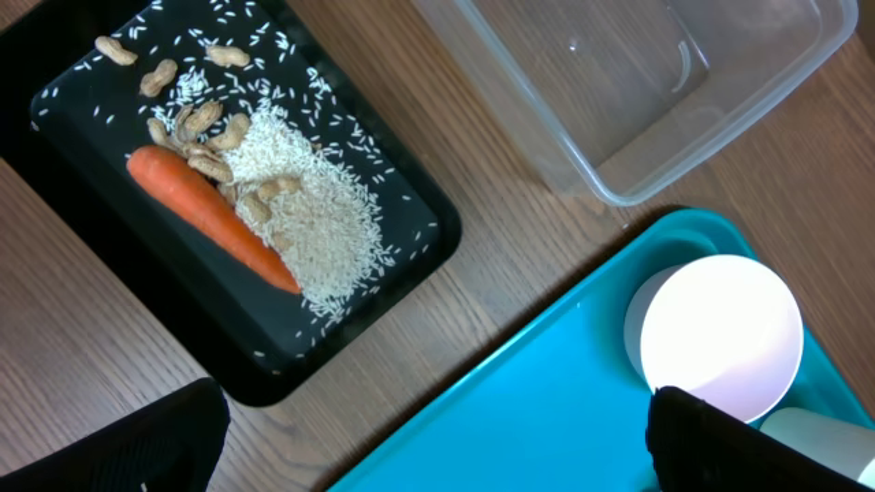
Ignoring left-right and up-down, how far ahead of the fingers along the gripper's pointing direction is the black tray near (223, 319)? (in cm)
18.5 centimeters
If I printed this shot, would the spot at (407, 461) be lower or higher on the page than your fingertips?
lower
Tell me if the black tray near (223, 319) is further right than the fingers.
nope
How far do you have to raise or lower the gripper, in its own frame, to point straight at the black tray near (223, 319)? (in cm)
down 11.0 centimeters
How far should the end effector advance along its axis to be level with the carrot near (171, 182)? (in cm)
19.8 centimeters
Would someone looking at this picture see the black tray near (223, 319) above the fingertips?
yep
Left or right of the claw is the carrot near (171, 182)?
left
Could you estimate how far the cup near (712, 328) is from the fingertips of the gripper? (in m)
0.317 meters
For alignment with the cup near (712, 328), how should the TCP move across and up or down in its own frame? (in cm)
right 20.7 centimeters and down 13.0 centimeters
